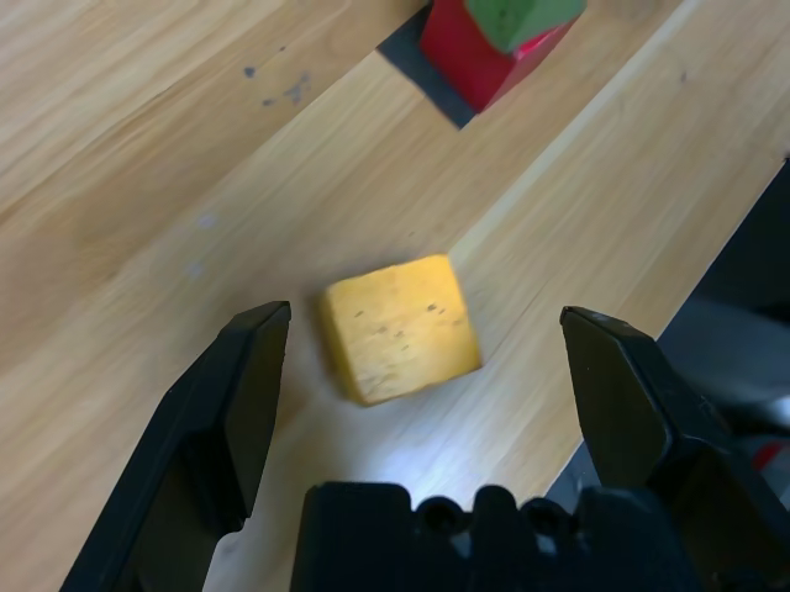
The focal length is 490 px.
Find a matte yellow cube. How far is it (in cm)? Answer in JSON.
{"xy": [399, 327], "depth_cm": 15.0}
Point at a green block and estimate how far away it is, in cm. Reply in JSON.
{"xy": [509, 24], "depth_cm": 16.7}
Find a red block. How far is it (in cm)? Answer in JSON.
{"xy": [482, 73], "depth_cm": 19.2}
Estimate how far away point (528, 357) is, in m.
0.19
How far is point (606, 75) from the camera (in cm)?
22.1
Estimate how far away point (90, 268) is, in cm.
17.0
